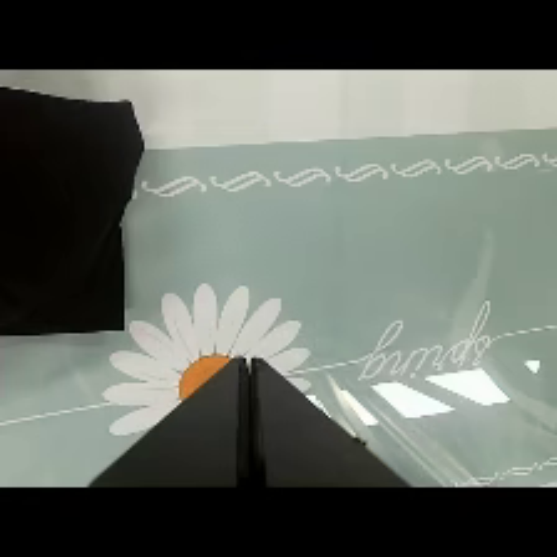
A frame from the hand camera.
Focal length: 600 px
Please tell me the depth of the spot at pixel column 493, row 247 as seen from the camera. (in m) 0.381m.
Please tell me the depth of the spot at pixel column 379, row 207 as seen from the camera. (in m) 0.347m.
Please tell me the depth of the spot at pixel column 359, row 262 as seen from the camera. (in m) 0.353m.
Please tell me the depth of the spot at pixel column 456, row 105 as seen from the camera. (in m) 0.345m.
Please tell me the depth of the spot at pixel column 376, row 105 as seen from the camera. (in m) 0.329m.
